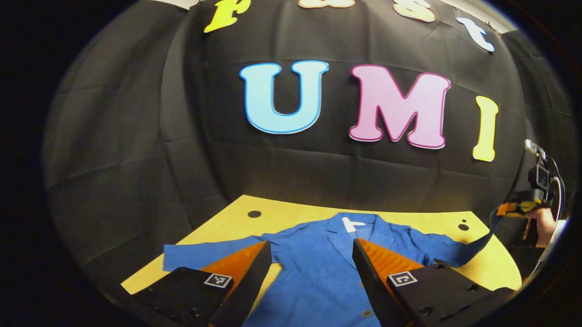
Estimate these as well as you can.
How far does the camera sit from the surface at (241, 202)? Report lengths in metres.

0.794 metres

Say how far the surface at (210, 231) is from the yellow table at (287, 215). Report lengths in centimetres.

30.8 centimetres

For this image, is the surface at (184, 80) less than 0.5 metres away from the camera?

no

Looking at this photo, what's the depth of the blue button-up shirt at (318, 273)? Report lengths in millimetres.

350 millimetres

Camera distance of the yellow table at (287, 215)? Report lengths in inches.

26.9 inches

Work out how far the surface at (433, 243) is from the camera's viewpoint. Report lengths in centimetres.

37.8 centimetres

